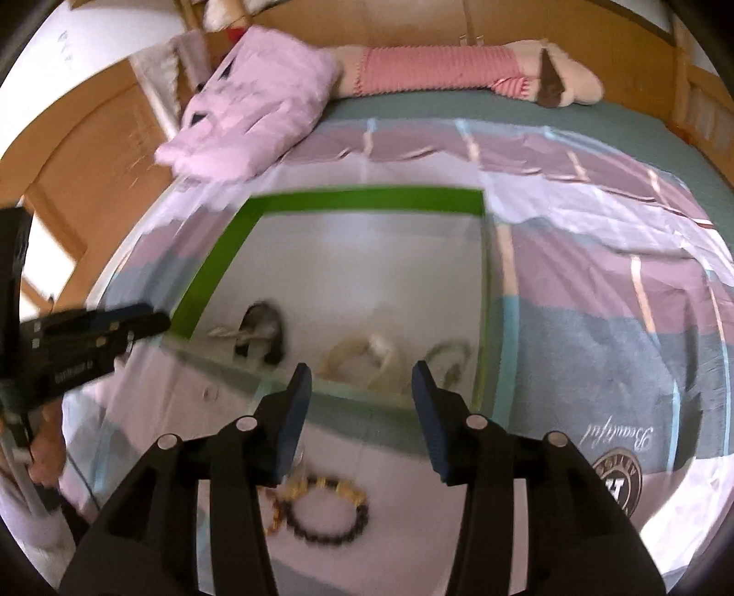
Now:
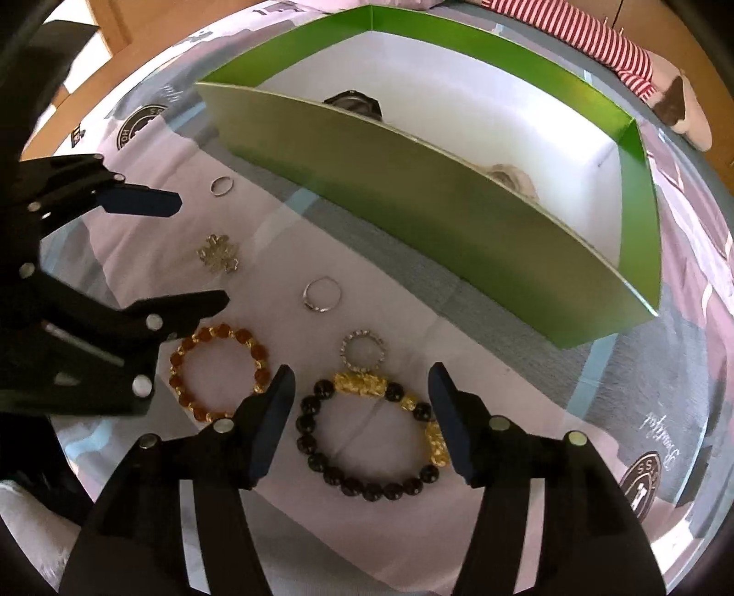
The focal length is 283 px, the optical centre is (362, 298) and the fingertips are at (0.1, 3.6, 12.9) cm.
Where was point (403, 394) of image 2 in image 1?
[337, 485]
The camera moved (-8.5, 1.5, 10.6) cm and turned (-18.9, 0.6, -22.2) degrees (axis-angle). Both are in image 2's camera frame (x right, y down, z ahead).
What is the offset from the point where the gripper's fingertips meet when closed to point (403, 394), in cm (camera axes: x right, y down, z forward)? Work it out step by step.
In image 1: (337, 485)
Lens distortion: too large to triangulate
Depth by eye ≈ 12.8 cm
Right of the camera ≈ 1.9 cm
Down from the camera ≈ 4.6 cm
From the fingertips = (right, down, depth) - fingertips = (1.9, 4.6, 12.8) - (0.1, 3.6, 12.9) = (1.8, 1.0, -0.1) cm
Between the fingers? yes
